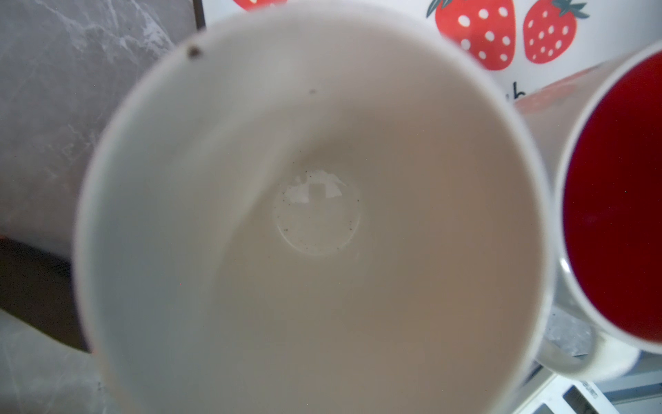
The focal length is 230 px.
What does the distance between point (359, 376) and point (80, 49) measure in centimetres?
21.7

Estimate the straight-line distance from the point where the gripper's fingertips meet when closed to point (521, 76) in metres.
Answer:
0.179

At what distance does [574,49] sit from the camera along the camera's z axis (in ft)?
0.460

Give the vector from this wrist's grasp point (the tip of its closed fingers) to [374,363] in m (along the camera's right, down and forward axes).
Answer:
(0.017, -0.004, -0.021)

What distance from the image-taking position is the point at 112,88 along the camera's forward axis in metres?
0.140

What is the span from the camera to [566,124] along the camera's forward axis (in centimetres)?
6.4

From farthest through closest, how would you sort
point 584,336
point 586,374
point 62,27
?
point 584,336 → point 62,27 → point 586,374

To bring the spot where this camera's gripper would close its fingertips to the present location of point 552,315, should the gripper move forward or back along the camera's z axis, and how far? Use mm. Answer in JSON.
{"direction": "forward", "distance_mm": 63}

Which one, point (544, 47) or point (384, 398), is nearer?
point (384, 398)

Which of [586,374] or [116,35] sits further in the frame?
[116,35]

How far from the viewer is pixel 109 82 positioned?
140 mm

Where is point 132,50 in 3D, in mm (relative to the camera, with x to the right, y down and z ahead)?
(-114, -86, 139)

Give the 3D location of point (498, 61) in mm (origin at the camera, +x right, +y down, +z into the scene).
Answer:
(106, -80, 140)

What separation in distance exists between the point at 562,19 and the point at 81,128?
29.7 centimetres

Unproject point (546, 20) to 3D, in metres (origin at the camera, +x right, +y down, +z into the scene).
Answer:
(0.134, -0.102, 0.139)

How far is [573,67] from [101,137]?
292 millimetres

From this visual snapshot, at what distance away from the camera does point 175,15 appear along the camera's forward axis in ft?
0.452

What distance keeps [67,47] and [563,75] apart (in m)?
0.299

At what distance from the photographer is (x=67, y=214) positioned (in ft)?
0.478

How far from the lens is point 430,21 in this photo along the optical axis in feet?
0.450

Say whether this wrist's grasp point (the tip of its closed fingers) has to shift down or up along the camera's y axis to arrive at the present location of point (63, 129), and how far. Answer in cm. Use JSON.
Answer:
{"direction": "up", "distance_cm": 9.3}

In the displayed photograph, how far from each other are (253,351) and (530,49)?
0.208 meters

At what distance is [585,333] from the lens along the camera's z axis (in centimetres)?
15.8

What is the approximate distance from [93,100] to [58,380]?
0.173 metres

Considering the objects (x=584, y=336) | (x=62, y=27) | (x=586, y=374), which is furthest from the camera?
(x=584, y=336)

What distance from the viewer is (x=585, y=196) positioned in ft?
0.399

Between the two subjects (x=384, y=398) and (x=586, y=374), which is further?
(x=586, y=374)
